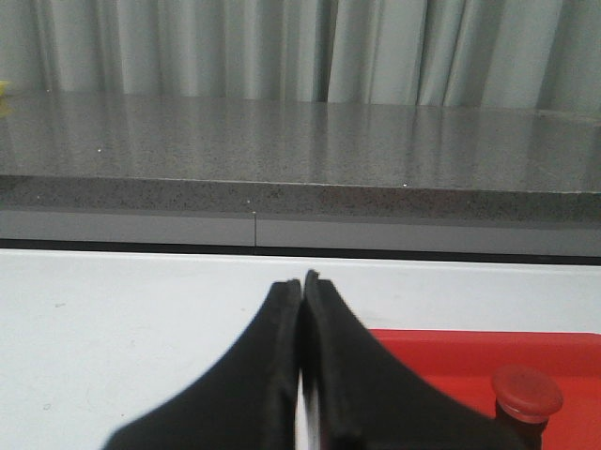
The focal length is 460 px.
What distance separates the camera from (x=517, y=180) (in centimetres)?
57.2

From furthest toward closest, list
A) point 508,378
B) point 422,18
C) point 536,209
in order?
1. point 422,18
2. point 536,209
3. point 508,378

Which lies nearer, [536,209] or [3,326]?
[3,326]

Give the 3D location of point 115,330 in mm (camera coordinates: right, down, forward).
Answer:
(-172, 117, 429)

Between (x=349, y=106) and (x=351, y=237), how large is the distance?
1.846 feet

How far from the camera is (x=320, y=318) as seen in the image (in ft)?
0.317

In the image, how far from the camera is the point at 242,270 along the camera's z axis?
53.7 cm

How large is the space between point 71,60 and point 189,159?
0.672m

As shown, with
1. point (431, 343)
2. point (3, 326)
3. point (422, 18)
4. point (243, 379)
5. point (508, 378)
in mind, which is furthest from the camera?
point (422, 18)

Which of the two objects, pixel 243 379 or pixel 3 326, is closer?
pixel 243 379

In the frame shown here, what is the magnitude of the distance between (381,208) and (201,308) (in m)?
0.236

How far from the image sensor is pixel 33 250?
56.6 cm

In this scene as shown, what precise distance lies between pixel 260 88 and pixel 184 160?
0.545 m

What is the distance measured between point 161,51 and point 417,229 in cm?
82.5

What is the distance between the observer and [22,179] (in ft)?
1.768

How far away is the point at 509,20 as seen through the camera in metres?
1.084

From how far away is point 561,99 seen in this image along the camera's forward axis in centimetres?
115.4

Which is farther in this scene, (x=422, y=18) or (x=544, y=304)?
(x=422, y=18)

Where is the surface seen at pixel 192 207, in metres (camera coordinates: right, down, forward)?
(-0.131, 0.004, 0.551)

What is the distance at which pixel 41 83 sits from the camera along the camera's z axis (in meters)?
1.131

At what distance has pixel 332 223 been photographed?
1.847 ft

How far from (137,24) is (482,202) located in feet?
2.924

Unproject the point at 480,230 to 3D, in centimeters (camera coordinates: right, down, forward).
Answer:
(21.8, 3.2, 56.4)
